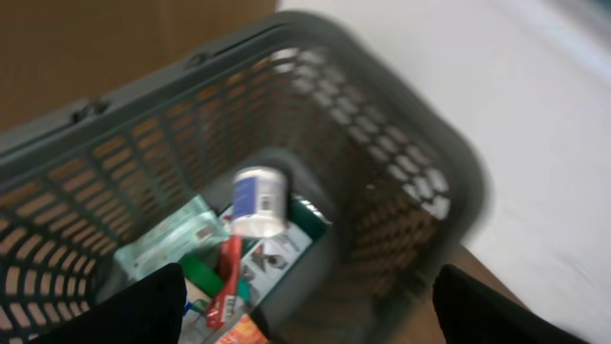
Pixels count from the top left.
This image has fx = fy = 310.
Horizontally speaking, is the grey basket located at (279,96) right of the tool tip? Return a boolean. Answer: false
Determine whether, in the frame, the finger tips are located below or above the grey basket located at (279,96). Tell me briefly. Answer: The finger tips appear below the grey basket located at (279,96) in the frame.
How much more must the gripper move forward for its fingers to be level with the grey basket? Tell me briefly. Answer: That'd be 37.0 centimetres.
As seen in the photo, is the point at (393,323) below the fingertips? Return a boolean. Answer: True.
